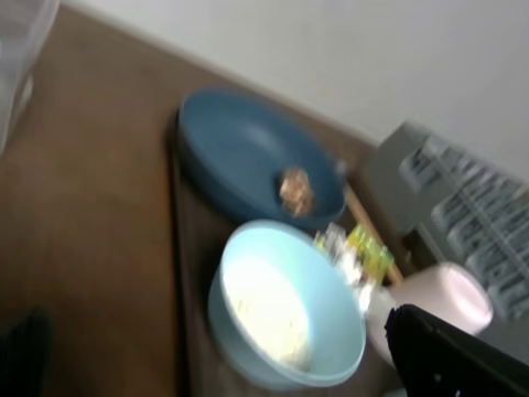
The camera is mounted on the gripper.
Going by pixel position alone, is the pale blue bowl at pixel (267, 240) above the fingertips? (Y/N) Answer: Y.
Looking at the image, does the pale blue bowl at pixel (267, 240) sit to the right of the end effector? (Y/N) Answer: Y
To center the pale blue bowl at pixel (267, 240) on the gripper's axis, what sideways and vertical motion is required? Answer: It's 3.6 centimeters right and 8.3 centimeters down in the gripper's frame.
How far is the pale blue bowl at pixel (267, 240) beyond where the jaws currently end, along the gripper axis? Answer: 17.1 centimeters or so.
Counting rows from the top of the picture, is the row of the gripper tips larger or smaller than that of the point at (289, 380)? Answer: The row number is smaller for the gripper tips.
